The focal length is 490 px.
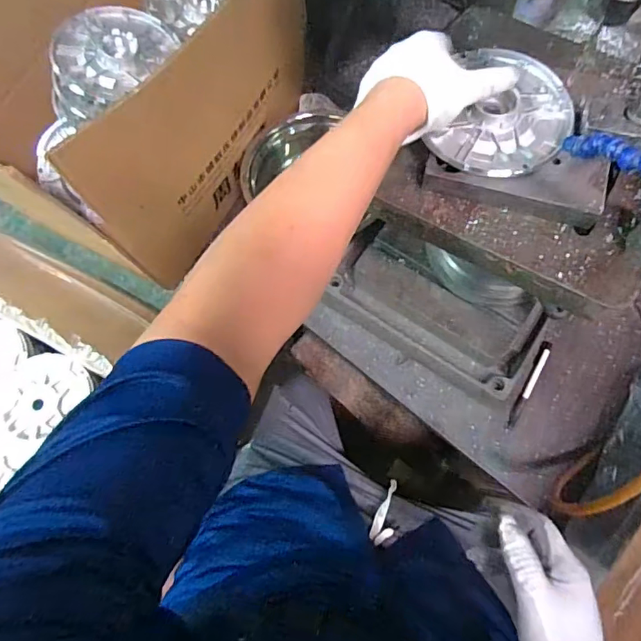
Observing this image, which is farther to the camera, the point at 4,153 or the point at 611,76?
the point at 4,153

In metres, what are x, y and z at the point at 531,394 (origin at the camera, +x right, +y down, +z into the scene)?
(0.301, 0.104, 0.677)

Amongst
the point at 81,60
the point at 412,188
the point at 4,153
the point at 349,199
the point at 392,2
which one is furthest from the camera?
the point at 392,2

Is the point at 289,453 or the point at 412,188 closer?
the point at 412,188

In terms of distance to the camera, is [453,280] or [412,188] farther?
[453,280]

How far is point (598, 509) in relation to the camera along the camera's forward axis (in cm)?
44.9

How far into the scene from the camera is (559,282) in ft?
1.31

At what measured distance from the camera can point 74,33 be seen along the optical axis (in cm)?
54.9

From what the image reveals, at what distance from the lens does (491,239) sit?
0.42m

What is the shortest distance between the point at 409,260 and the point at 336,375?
1.279ft

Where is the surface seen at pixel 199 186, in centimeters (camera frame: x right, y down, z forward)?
(-16.6, -18.8, 69.0)

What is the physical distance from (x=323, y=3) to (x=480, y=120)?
50.5 cm

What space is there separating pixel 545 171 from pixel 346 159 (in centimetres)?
18.4

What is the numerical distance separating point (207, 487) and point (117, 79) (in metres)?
0.48

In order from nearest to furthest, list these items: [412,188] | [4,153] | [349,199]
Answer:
[349,199] → [412,188] → [4,153]

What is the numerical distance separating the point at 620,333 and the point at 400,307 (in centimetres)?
33.6

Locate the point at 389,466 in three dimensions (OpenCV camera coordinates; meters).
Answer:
(0.163, 0.332, 1.122)

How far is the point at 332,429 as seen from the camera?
29.24 inches

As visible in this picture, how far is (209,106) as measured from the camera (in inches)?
23.82

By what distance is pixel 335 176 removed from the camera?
13.68 inches

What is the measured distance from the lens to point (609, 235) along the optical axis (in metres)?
0.41

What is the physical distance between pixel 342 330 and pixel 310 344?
0.28 metres

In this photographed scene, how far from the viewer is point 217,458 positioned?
0.977 ft
